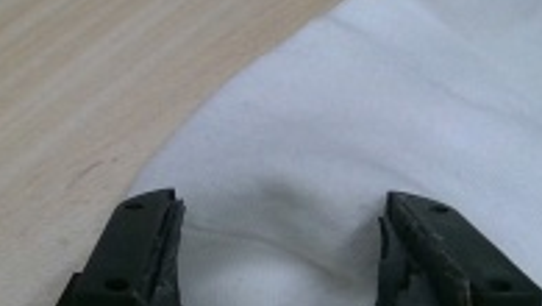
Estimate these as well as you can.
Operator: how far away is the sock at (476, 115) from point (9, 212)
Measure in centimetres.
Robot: ~10.0 centimetres
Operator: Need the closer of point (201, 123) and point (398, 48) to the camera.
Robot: point (201, 123)
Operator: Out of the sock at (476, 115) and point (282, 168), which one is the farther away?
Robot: the sock at (476, 115)
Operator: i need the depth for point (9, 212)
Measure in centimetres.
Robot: ~11.7 centimetres
